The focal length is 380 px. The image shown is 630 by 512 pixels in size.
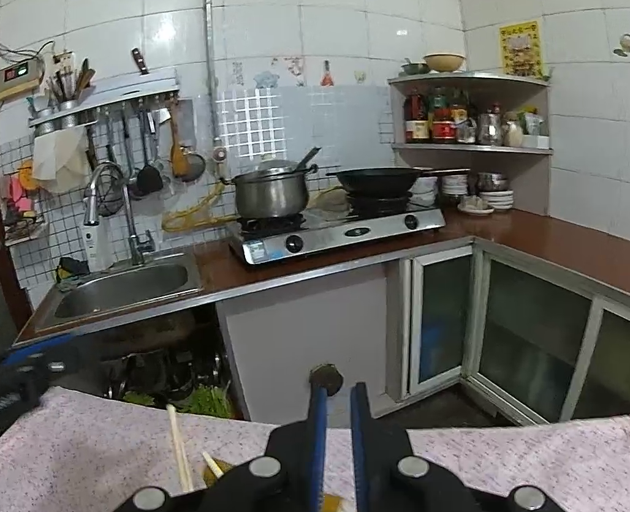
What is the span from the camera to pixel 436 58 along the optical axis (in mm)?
1430

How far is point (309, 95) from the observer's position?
1545 mm

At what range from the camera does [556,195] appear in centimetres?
148.1

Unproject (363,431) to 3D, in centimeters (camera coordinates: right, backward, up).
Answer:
(1.2, -8.8, -4.4)

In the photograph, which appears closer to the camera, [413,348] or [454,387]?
[413,348]

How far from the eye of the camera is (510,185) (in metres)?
1.715

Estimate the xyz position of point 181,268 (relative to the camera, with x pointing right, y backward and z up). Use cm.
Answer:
(-45.2, -122.7, -3.6)

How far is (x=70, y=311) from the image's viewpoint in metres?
0.972

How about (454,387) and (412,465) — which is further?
(454,387)

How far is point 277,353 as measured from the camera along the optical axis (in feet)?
3.855

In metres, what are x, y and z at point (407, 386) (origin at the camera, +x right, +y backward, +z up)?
(0.364, -1.390, -0.511)

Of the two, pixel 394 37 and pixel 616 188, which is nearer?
pixel 616 188

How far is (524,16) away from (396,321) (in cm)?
159.3

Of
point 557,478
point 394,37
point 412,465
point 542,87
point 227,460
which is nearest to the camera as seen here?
point 412,465

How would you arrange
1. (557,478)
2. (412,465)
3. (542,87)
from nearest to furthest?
(412,465) < (557,478) < (542,87)

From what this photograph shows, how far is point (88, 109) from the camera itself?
112.4 cm

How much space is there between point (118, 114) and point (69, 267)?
59.9 cm

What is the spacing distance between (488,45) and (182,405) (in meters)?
2.199

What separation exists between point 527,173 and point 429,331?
955 mm

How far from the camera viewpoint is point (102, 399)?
1.858ft

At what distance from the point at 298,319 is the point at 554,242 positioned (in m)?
0.955

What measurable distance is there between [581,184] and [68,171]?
2045mm

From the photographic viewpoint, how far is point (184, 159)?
4.376ft
